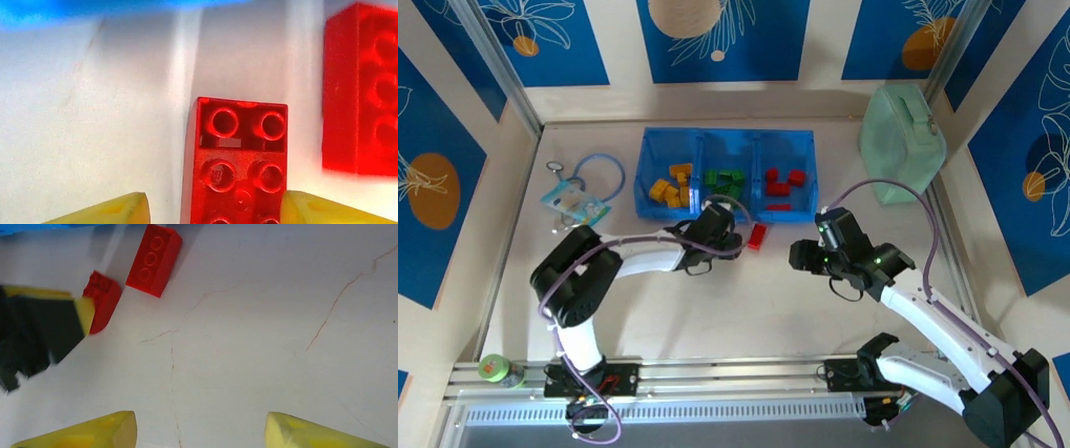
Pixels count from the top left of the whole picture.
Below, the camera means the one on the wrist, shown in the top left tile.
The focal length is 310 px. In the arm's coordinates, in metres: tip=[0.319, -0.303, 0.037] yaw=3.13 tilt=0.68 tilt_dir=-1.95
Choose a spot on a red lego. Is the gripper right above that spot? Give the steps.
Red lego: pixel (236, 172)
Going straight down, the gripper lands at: (210, 205)
Gap right in the image ≈ 0.009 m
Gap up in the image ≈ 0.010 m
Image right, in the arm's axes = (cos(yaw), sin(yaw)) = (cos(3.13), sin(3.13)) = (-1.000, 0.012)
Image up, in the arm's axes = (-sin(yaw), cos(yaw)) = (-0.012, -1.000)
Move = gap right * image right + gap up * image up = 0.009 * (-1.000, 0.012) + 0.010 * (-0.012, -1.000) = (-0.009, -0.010) m
New position = tip + move = (0.319, -0.303) + (-0.009, -0.010) = (0.310, -0.313) m
Distance to move = sqrt((-0.009)^2 + (-0.010)^2) = 0.013 m
Lined up (within 0.02 m)? 0.013 < 0.02, so yes
